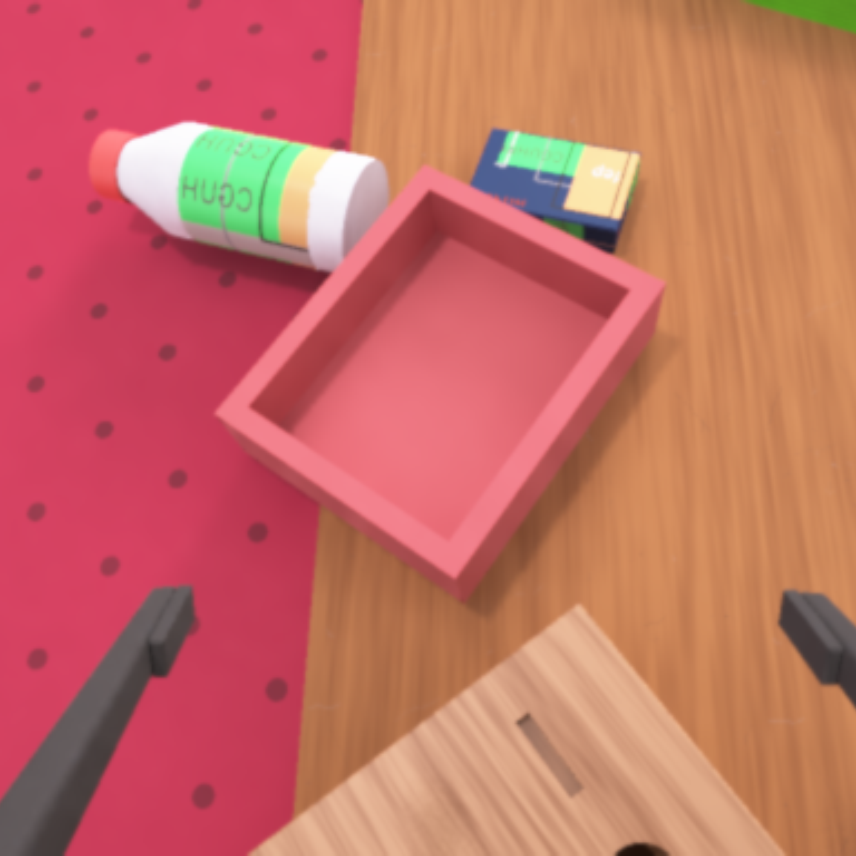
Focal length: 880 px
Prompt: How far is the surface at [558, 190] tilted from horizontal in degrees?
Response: 0°

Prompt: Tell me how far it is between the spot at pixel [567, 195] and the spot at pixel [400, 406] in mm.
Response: 112 mm

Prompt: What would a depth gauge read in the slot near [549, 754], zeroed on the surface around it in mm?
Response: 4 mm

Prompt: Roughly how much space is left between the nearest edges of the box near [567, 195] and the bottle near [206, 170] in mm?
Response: 33 mm

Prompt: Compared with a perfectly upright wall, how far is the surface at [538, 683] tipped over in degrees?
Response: 90°

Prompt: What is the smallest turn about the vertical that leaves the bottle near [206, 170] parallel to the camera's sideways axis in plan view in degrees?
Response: 20°

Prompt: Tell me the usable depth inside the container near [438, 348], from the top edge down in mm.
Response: 28 mm

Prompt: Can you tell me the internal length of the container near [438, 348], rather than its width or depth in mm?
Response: 113 mm

